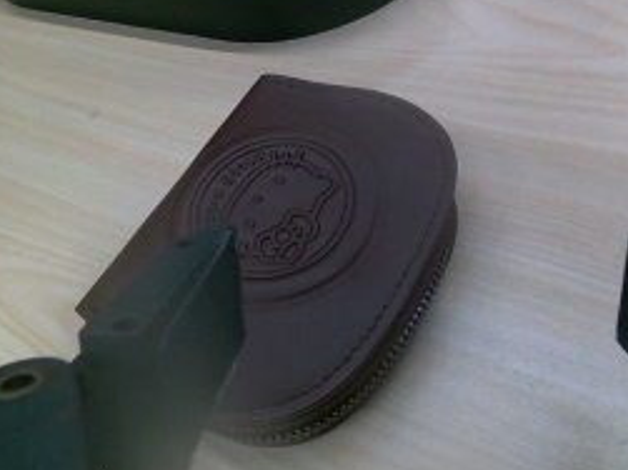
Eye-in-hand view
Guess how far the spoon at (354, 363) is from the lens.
not in the image

Of pixel (384, 276) and pixel (504, 138), which lies nearer to the camera?
pixel (384, 276)

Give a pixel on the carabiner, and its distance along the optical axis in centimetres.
no carabiner visible

Tell me how far into the scene pixel (441, 368) sits, measured from the camera.
~15 centimeters

